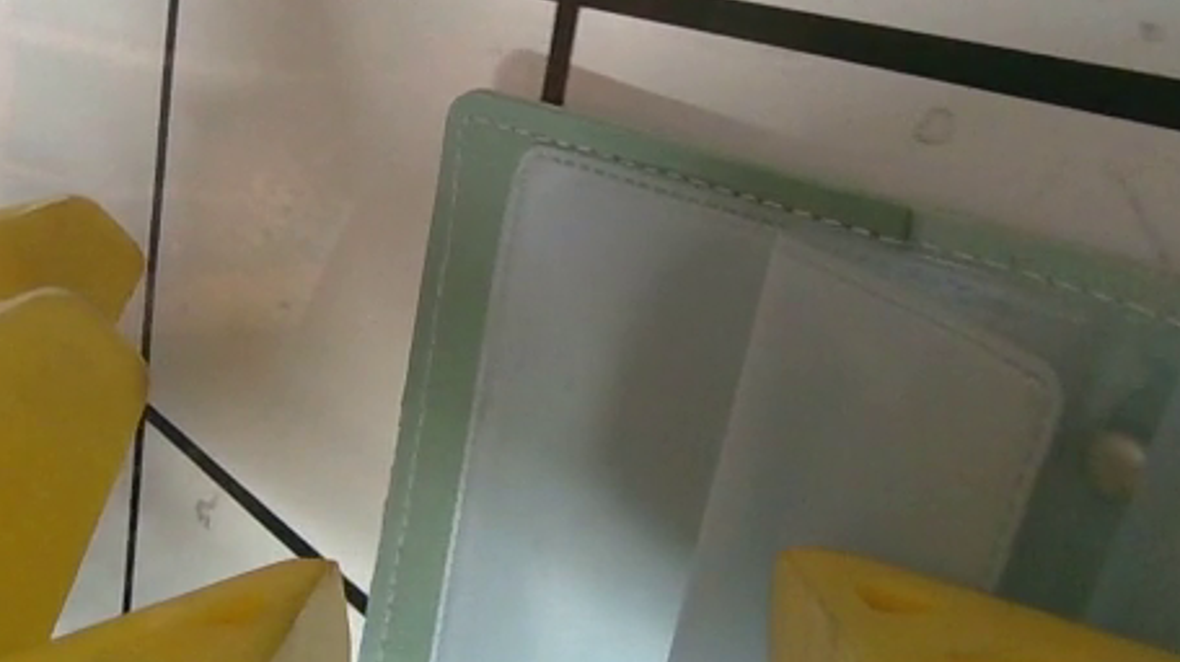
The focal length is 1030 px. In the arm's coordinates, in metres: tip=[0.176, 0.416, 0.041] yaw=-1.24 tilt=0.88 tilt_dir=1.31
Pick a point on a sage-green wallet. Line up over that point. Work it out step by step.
Sage-green wallet: at (697, 363)
Going straight down, the gripper lands at: (717, 541)
Gap right in the picture: about -0.003 m
Gap up in the picture: about 0.019 m
Picture right, in the arm's axes = (cos(yaw), sin(yaw)) = (cos(-1.24), sin(-1.24)) = (0.325, -0.946)
Picture up, in the arm's axes = (-sin(yaw), cos(yaw)) = (0.946, 0.325)
Move = gap right * picture right + gap up * picture up = -0.003 * (0.325, -0.946) + 0.019 * (0.946, 0.325) = (0.017, 0.009) m
New position = tip + move = (0.176, 0.416) + (0.017, 0.009) = (0.193, 0.425) m
Length of the move = sqrt(0.017^2 + 0.009^2) = 0.019 m
Lined up before moving (within 0.02 m)? 0.019 < 0.02, so yes
